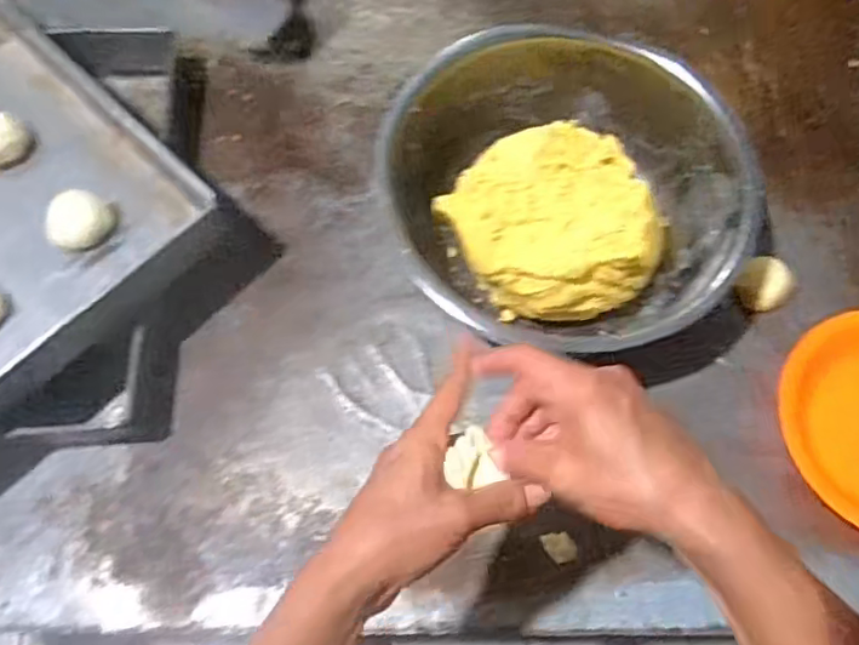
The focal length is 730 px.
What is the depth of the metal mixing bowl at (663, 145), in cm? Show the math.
Edges: (380, 189), (766, 192)
Real span ≈ 38.9 cm
Span in the image = √((766 - 380)² + (192 - 189)²) = 386 px
Depth = focal length × real span / span in the image = 730 × 38.9 / 386 = 73.6 cm
